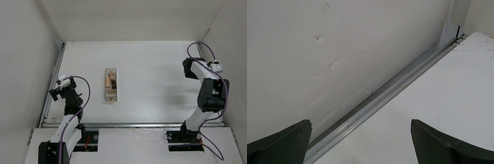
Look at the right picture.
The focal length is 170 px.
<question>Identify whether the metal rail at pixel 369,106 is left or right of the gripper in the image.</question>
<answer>Confirmed: right.</answer>
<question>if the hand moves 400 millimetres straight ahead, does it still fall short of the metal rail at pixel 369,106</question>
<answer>No.</answer>
